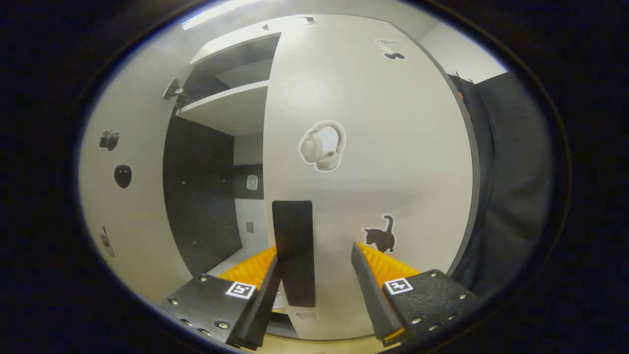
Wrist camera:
In the real scene, the spot at (x=447, y=177) and the spot at (x=205, y=233) are separated by 505 millimeters, point to point.
The depth of the spot at (x=447, y=177) is 143 millimeters.
The depth at the spot at (x=205, y=233) is 316 millimeters.
The distance from the camera to the spot at (x=414, y=77) is 137 millimeters.
The depth of the spot at (x=417, y=198) is 147 millimeters.
distance from the spot at (x=363, y=275) to the spot at (x=417, y=198) is roughly 108 millimeters
Between the spot at (x=358, y=226) and the spot at (x=363, y=275), the one more in the foreground is the spot at (x=363, y=275).
From where the picture was taken, the spot at (x=300, y=129) is about 151 millimeters away.
